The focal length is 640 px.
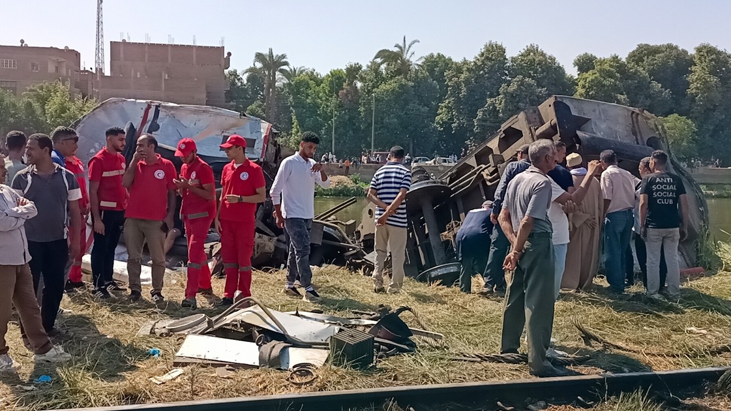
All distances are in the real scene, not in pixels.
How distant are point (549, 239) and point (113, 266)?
496cm

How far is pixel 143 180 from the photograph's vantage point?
6661mm

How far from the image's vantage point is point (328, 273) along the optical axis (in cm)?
958

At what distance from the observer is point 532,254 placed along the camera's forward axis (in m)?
4.81

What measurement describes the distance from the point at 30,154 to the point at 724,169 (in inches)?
1990

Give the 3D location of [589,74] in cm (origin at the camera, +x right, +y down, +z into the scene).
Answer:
(1723, -1010, 4907)

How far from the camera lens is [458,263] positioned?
8.77 metres

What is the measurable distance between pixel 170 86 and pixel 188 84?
5.50 feet

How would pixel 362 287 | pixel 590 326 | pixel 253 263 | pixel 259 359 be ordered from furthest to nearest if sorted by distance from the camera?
pixel 253 263, pixel 362 287, pixel 590 326, pixel 259 359

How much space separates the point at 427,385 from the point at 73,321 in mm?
3615

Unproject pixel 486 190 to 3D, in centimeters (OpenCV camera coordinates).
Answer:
(195, -25, 1027)

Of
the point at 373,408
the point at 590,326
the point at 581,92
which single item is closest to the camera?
the point at 373,408

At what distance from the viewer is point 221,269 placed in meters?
8.99

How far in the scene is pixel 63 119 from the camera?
42089 mm

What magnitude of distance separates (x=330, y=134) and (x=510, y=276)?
177 ft

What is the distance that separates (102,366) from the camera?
4823 millimetres

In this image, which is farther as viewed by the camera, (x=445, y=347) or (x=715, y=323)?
(x=715, y=323)

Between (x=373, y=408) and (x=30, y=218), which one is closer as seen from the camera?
(x=373, y=408)

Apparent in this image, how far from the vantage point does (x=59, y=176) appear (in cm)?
527

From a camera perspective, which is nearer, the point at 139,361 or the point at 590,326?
the point at 139,361

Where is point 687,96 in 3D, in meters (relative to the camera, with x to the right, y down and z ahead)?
(25.63, -8.70, 50.96)

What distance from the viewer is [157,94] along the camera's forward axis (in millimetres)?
60754

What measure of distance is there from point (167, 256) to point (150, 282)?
2.16m
